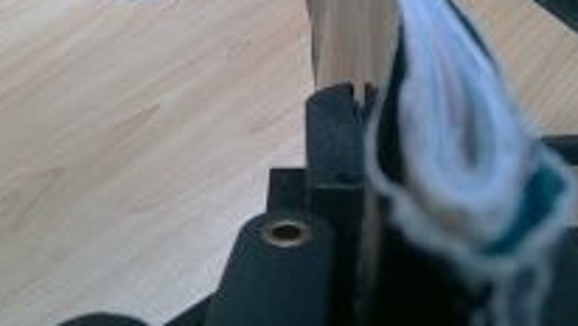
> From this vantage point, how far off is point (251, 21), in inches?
about 17.6 in
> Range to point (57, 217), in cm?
about 35.6 cm
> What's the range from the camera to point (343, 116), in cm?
about 10.2 cm
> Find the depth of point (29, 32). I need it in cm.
about 41.3 cm
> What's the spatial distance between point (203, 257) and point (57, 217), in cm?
about 8.6 cm
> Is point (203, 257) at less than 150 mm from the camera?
nope
